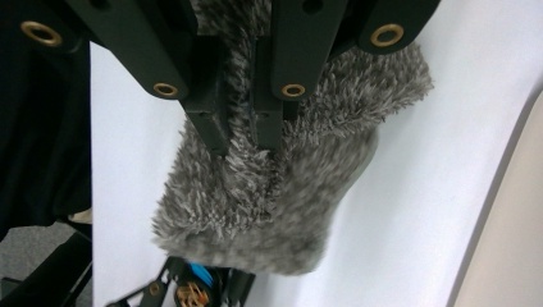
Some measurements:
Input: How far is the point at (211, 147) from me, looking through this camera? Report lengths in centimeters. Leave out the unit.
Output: 9.2
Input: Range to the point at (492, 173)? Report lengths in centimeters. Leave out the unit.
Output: 18.4
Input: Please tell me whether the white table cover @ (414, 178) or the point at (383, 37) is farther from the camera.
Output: white table cover @ (414, 178)
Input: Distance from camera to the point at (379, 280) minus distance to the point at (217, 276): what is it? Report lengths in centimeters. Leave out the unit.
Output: 5.5
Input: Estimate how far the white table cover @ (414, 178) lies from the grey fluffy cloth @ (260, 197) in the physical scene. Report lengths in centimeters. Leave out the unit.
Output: 13.4
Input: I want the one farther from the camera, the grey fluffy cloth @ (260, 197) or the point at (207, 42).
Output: grey fluffy cloth @ (260, 197)
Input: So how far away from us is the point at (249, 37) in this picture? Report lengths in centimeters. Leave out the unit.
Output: 8.5
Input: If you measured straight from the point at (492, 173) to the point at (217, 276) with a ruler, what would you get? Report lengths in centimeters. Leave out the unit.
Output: 19.0
